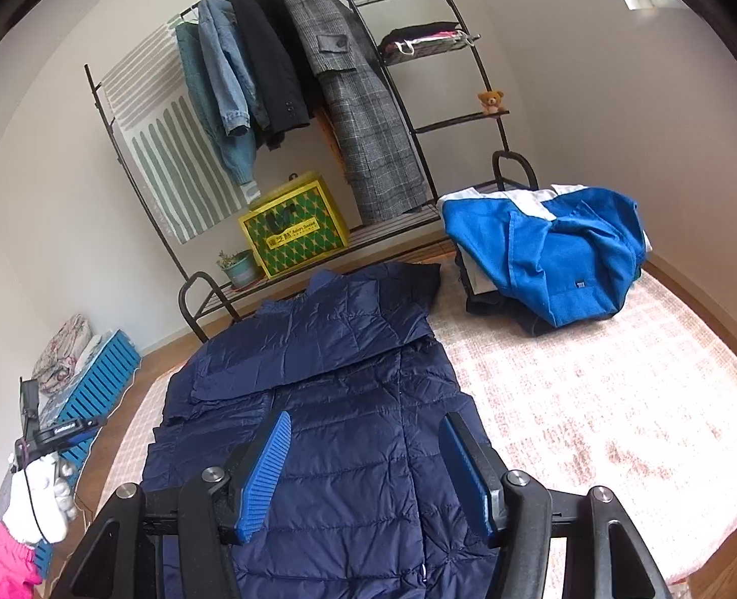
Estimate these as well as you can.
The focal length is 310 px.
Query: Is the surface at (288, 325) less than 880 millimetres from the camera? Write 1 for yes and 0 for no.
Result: 1
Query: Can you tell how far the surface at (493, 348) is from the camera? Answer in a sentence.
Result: From where the picture was taken, the surface at (493, 348) is about 376 millimetres away.
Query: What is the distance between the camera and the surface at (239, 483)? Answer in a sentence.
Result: From the look of it, the surface at (239, 483) is 70 millimetres from the camera.
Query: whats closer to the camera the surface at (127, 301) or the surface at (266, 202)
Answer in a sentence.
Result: Of the surface at (127, 301) and the surface at (266, 202), nearest the camera position is the surface at (266, 202).
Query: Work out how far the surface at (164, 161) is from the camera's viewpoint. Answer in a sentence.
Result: Measured from the camera, the surface at (164, 161) is 967 millimetres away.
